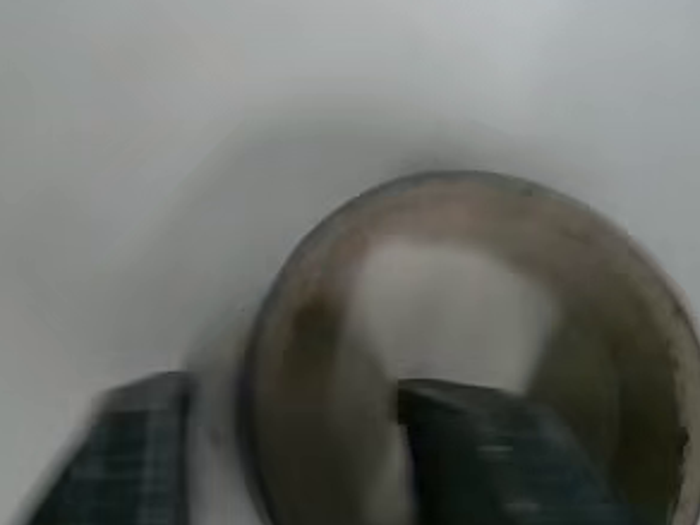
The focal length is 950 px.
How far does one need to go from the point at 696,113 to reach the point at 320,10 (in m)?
0.046

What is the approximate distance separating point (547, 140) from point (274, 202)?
3.3 centimetres

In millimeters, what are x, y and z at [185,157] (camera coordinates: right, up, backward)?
(-19, 12, -109)

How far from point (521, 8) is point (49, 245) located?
6.3 centimetres

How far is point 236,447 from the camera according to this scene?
10.7cm

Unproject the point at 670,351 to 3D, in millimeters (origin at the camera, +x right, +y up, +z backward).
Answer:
(37, -11, -117)

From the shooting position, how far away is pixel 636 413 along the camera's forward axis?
0.120m

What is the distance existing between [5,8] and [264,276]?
43 millimetres

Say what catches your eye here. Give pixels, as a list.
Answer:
- small dark ring [629, 317]

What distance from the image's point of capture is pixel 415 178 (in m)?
0.116

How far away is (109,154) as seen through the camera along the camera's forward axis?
4.23 inches

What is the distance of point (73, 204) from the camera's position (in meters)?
0.106

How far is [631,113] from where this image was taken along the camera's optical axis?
4.71 inches

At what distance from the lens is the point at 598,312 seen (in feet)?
0.400

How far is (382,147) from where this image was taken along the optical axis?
0.370 ft
